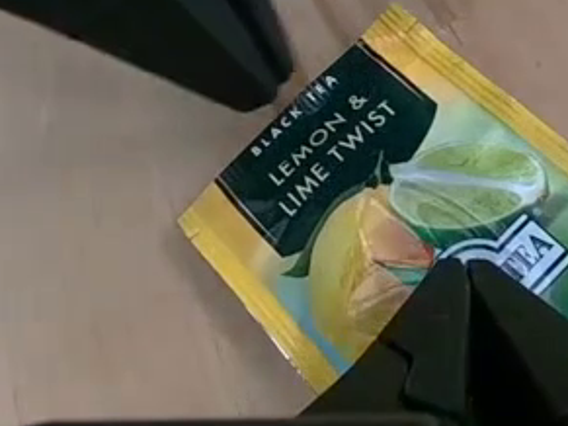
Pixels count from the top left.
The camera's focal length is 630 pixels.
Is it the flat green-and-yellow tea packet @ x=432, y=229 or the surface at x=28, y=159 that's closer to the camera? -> The flat green-and-yellow tea packet @ x=432, y=229 is nearer the lens.
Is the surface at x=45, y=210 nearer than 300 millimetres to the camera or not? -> Yes
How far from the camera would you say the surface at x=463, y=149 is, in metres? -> The depth is 0.110 metres.
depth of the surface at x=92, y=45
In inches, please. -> Roughly 4.6 inches.
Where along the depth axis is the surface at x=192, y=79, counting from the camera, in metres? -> About 0.125 metres.
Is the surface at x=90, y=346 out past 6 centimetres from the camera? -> Yes
